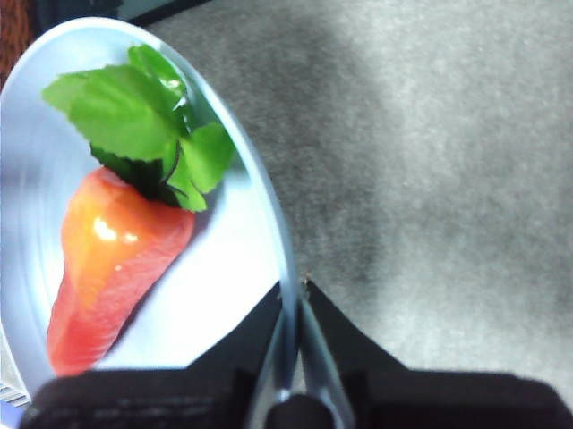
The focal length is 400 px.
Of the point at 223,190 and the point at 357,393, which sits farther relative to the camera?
the point at 223,190

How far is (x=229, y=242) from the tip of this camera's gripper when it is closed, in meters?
0.044

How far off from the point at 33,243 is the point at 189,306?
4.34 inches

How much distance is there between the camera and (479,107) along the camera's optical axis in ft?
0.450

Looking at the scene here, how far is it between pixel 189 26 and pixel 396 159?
0.135 m

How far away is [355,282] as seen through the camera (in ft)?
0.543

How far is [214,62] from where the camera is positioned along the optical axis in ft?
0.666

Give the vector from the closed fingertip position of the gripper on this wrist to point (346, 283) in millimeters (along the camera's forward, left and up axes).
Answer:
(45, -21, 0)

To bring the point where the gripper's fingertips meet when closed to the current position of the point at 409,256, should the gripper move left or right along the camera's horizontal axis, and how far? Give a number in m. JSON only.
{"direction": "right", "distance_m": 0.043}

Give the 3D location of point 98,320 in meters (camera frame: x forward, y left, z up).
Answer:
(0.167, 0.081, -0.044)

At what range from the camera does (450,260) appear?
14.5 cm

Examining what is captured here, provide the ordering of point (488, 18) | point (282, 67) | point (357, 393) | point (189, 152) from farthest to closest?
1. point (282, 67)
2. point (488, 18)
3. point (189, 152)
4. point (357, 393)

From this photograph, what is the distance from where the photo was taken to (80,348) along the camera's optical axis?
181 millimetres

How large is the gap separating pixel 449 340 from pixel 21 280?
217 mm

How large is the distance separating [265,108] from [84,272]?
0.334ft

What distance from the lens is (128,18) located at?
8.93 inches

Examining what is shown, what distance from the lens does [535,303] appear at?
5.14 inches

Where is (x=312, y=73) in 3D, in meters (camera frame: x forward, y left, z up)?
(0.172, -0.008, 0.060)

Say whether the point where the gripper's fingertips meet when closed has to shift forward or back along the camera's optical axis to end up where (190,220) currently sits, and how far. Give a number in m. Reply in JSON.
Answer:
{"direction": "forward", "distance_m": 0.023}

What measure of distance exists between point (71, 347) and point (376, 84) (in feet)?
0.565

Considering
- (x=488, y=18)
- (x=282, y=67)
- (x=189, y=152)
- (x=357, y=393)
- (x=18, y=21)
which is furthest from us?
(x=18, y=21)

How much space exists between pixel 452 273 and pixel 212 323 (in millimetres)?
95

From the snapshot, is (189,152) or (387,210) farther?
(387,210)

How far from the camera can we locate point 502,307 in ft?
0.446

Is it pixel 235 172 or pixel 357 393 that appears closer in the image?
pixel 357 393

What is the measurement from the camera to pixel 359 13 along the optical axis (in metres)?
0.160

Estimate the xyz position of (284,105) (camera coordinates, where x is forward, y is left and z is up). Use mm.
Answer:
(181, 4, 48)
